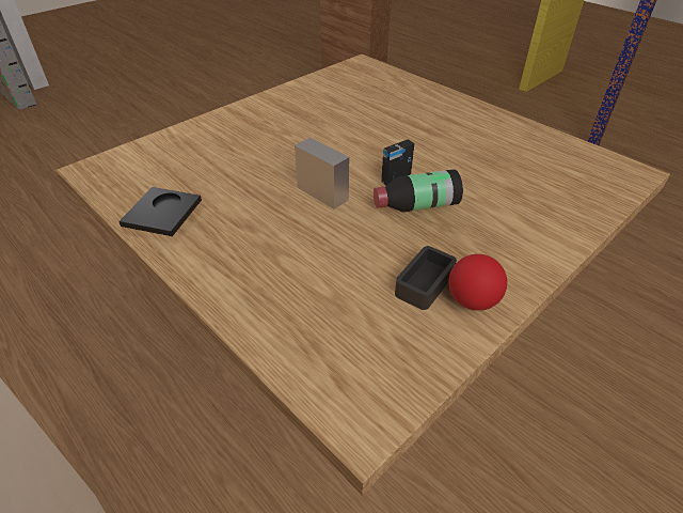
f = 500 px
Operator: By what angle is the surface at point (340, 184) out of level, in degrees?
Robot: about 90 deg
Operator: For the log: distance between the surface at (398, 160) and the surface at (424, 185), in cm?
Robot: about 8 centimetres
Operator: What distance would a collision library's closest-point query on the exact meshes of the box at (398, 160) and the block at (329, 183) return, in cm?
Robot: about 7 centimetres
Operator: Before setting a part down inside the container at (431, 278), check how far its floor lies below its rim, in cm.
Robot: about 2 centimetres
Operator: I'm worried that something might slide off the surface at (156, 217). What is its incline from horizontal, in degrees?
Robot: about 0 deg
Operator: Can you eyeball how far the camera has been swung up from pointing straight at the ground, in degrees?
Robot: about 47 deg
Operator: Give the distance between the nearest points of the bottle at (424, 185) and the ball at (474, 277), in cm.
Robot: about 14 centimetres
